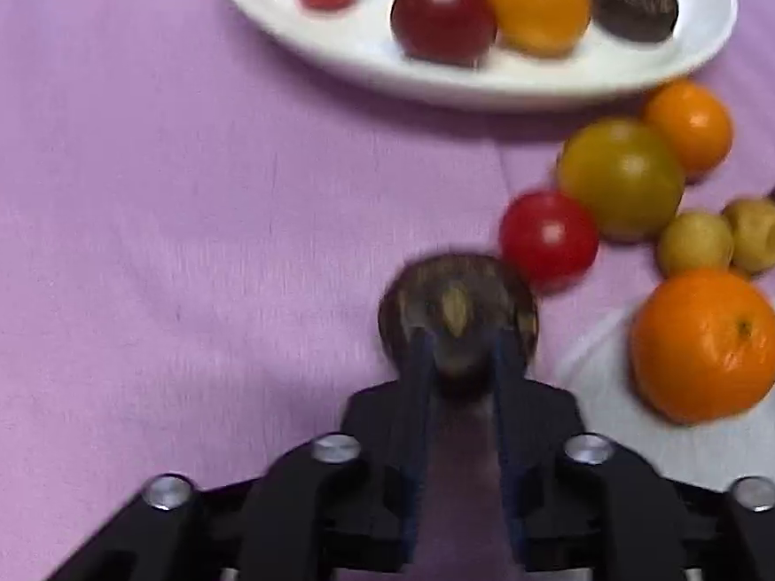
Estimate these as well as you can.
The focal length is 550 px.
to get centred horizontally in the frame, the red tomato @ <548, 238> needs to go left.
To get to the spot where the red tomato @ <548, 238> is, the dark fruit @ <440, 18> should go, by the camera's axes, 1 in right, 3 in down and 1 in back.
